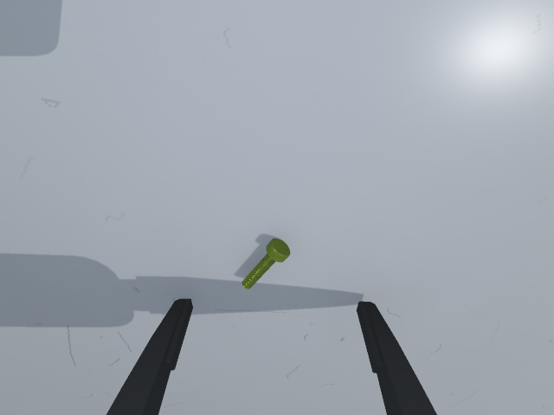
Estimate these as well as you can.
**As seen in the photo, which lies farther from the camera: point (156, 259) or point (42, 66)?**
Point (156, 259).

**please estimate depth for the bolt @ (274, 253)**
Approx. 8.6 centimeters.

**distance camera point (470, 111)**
Approx. 6.9 centimeters.

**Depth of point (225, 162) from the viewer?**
Approx. 7.7 centimeters.

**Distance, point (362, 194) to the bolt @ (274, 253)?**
Approx. 3.2 centimeters.

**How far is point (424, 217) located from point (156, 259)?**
Approx. 9.0 centimeters.

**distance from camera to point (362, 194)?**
Approx. 8.2 centimeters.

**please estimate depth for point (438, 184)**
Approx. 8.0 centimeters.

